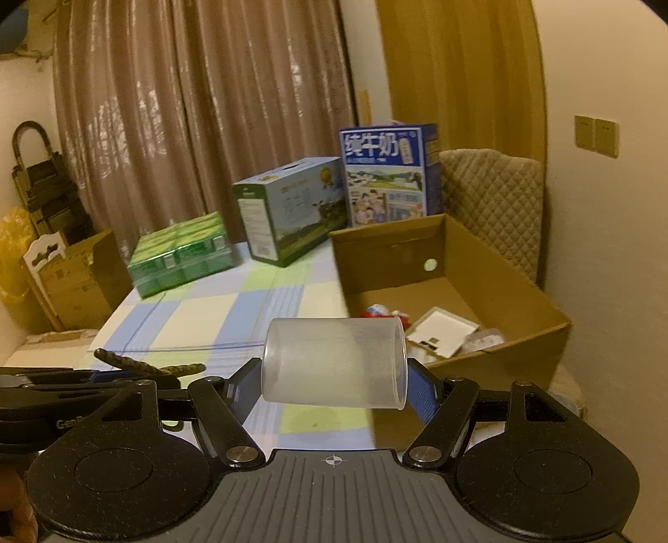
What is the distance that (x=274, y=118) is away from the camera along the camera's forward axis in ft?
4.62

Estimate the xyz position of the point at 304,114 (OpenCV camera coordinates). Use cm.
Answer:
(-14.2, -86.5, 137.7)

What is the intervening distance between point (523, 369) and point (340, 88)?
1.54 metres

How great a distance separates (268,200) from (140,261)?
0.35m

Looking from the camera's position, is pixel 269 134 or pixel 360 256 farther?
pixel 269 134

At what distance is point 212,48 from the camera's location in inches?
46.32

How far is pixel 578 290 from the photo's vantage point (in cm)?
72.7

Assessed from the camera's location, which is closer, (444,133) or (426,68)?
(426,68)

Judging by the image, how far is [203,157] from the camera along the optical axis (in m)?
1.41

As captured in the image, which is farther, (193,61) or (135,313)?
(193,61)

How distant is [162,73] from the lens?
1.22m

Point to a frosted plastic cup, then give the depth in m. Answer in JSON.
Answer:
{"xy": [334, 361], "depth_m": 0.133}

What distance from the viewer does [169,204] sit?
161.1 centimetres

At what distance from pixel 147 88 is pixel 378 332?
6.223ft

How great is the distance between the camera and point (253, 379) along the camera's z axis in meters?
0.12

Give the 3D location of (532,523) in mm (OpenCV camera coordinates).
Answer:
(33, 39, 33)

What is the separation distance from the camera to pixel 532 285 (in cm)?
30.1

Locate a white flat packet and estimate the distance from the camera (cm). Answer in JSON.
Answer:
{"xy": [443, 332], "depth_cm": 45.1}

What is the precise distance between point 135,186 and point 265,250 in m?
1.39
